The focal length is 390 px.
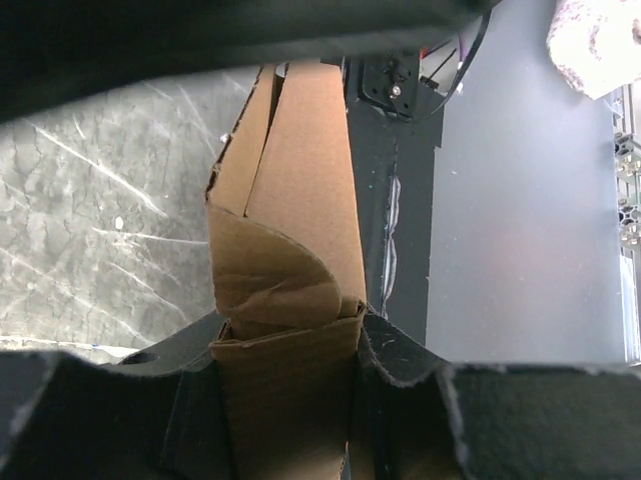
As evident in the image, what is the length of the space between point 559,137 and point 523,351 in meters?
0.316

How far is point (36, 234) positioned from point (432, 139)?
14.61 inches

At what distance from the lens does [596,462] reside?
32 mm

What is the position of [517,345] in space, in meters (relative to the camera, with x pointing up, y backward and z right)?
(-0.120, -0.451, 0.230)

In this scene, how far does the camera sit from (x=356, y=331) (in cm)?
8.7

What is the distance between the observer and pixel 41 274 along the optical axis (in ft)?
0.813

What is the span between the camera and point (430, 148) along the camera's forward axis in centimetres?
42.6

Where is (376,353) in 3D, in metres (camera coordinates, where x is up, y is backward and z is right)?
(-0.024, -0.084, 0.012)

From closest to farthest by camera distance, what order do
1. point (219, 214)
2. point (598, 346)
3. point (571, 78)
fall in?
point (219, 214)
point (598, 346)
point (571, 78)

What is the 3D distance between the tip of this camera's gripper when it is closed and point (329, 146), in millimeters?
54

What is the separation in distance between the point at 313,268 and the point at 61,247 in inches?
9.46

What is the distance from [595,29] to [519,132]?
17.8 centimetres

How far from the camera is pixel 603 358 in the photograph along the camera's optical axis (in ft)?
1.752

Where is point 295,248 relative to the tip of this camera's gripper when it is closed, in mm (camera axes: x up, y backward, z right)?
(16, 66, 1)

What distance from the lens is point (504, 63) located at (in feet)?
1.697

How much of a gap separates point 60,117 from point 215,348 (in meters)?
0.264

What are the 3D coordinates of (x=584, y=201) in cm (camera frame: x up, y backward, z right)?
(6.0, -56.7, 38.8)

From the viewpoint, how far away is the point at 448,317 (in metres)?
0.404

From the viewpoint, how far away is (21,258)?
24.4 cm

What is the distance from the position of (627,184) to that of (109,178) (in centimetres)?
75.0

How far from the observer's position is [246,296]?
3.16 inches

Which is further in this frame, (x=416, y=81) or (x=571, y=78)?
(x=571, y=78)

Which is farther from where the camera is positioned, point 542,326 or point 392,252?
point 542,326

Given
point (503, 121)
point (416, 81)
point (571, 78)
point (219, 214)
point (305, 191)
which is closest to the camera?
point (219, 214)

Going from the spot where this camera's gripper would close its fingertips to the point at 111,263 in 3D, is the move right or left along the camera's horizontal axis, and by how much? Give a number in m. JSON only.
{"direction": "left", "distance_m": 0.137}

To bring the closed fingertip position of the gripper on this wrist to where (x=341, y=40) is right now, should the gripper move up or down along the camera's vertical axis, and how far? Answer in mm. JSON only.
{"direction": "up", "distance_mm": 45}

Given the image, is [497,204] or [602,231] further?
[602,231]
